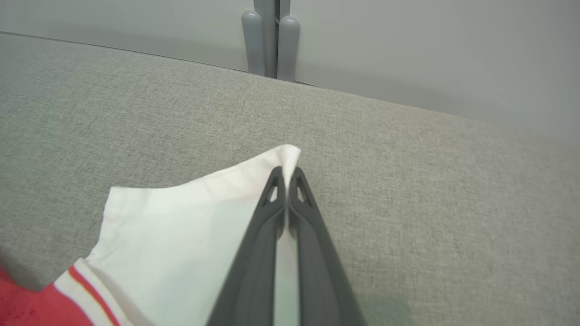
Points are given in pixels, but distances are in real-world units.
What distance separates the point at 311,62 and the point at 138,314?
478mm

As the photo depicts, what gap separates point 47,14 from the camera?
48.0 cm

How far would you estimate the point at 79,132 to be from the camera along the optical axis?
0.155 m

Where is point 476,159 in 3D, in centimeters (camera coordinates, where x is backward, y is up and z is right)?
(-17.1, 0.0, 14.9)

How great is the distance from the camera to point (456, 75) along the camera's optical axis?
0.414 meters

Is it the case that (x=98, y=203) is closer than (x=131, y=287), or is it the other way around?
(x=131, y=287)

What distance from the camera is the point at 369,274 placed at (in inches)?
5.05

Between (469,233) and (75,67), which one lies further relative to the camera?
(75,67)

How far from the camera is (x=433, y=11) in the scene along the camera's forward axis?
325 mm

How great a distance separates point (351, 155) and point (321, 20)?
326 mm

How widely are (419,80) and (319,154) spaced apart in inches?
16.13

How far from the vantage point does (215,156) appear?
15.3cm

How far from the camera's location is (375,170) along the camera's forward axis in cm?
15.9

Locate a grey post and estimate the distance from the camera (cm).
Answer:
(271, 41), 44.7 cm

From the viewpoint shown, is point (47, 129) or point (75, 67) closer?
point (47, 129)

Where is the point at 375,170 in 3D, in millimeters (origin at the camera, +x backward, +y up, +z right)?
(-158, -8, 62)

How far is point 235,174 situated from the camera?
0.142 meters

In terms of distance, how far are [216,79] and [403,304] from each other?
0.694 feet
